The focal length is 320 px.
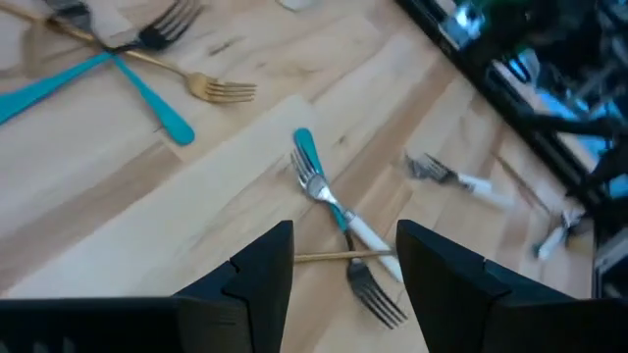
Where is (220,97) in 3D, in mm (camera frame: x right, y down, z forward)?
(-91, -78, 299)

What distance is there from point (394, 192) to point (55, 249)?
0.984ft

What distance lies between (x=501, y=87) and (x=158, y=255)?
58.4 cm

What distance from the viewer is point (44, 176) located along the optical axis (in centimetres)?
21.0

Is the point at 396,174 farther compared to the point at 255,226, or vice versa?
the point at 396,174

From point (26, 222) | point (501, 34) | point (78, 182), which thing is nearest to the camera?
point (26, 222)

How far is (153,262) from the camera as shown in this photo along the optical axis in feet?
0.723

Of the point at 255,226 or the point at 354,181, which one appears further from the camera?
the point at 354,181

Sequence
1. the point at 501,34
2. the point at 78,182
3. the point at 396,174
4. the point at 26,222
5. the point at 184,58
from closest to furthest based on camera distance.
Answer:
1. the point at 26,222
2. the point at 78,182
3. the point at 184,58
4. the point at 396,174
5. the point at 501,34

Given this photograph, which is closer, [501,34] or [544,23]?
[544,23]

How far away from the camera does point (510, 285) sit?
0.062 metres

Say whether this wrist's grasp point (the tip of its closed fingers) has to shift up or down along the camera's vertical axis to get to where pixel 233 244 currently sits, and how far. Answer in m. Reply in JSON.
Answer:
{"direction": "down", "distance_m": 0.032}

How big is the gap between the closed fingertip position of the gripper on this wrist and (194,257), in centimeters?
16.4

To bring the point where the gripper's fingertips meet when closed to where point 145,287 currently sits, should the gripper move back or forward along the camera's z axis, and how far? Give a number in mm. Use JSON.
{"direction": "forward", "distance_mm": 103}

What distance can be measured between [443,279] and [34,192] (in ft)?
0.819

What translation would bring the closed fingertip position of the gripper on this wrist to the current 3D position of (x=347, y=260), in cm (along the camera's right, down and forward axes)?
(1.8, 5.5, 18.5)

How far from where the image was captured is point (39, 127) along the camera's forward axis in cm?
22.0

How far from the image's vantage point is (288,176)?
0.301 meters

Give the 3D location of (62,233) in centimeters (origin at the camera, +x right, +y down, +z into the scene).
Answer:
(-16.4, 3.5, 20.3)

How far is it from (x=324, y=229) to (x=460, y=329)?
22.8cm

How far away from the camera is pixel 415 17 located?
1.769ft

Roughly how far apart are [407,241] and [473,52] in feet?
1.786

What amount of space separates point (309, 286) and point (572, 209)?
52.3 centimetres

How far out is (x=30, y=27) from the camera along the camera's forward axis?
0.243 m

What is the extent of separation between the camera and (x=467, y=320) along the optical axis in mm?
66

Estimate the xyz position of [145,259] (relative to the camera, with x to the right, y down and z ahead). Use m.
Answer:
(-0.119, 0.055, 0.219)

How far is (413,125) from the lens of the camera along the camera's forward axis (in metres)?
0.424
